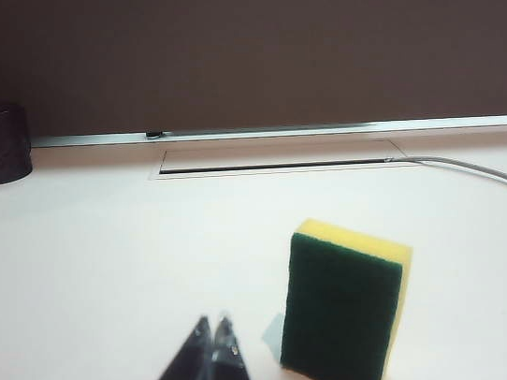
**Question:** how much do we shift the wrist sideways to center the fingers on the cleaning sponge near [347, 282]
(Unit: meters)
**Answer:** 0.065 metres to the right

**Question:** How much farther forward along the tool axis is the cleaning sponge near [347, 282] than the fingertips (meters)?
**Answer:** 0.133 metres

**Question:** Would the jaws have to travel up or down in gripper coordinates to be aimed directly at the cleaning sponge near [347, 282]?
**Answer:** down

